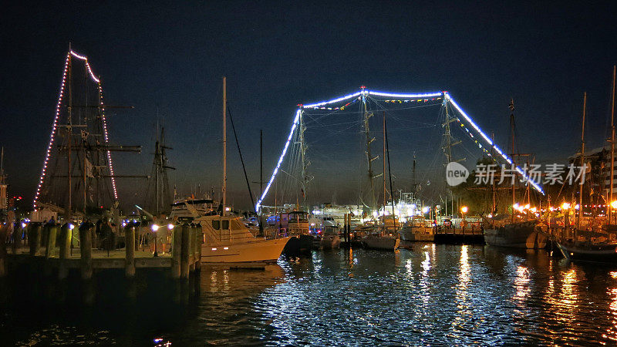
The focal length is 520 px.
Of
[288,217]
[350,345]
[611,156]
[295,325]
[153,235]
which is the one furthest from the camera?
[288,217]

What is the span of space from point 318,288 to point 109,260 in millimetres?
11262

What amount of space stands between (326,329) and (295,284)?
36.1ft

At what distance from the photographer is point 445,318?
20156 mm

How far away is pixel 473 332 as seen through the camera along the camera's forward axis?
17828mm

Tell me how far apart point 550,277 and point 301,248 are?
2399 centimetres

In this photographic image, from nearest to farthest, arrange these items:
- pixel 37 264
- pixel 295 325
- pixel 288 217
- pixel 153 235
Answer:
pixel 295 325 → pixel 37 264 → pixel 153 235 → pixel 288 217

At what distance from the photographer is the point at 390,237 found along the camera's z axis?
5484 centimetres

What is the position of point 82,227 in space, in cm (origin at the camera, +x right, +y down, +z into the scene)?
(-911, 219, 2084)

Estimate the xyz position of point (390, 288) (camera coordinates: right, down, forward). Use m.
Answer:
(4.45, 6.20, 28.03)

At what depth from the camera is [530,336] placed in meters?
17.3

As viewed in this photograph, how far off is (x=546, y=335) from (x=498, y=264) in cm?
2455

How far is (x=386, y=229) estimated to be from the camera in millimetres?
60719

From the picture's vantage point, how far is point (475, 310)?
21.7 m

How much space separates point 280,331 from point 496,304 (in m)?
10.5

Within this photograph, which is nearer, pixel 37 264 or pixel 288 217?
pixel 37 264

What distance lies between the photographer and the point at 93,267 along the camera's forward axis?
68.9 ft

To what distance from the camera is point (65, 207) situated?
3588cm

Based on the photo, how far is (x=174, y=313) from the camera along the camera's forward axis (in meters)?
20.3

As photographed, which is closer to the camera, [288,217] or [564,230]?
[564,230]

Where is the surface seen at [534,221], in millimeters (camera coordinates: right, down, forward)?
(24733, 5285, 56781)

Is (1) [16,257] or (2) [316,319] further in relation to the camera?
(1) [16,257]

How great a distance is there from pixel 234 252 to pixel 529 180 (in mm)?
42408
